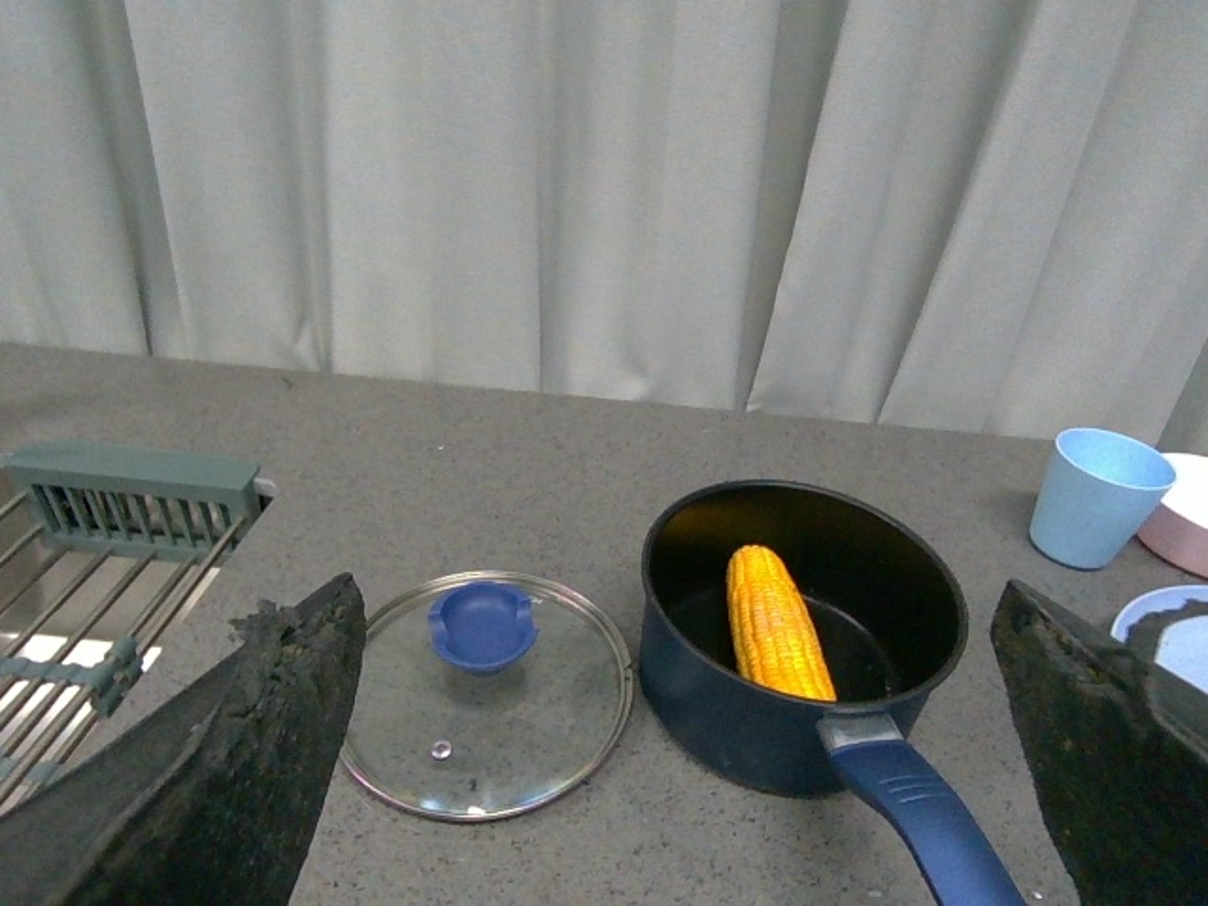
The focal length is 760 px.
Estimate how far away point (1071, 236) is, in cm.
61.8
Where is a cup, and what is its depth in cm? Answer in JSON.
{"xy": [1108, 480], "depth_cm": 50.8}
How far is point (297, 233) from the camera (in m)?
0.668
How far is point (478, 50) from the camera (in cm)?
55.7
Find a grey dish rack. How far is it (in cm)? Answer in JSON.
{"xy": [116, 533], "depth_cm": 62.4}
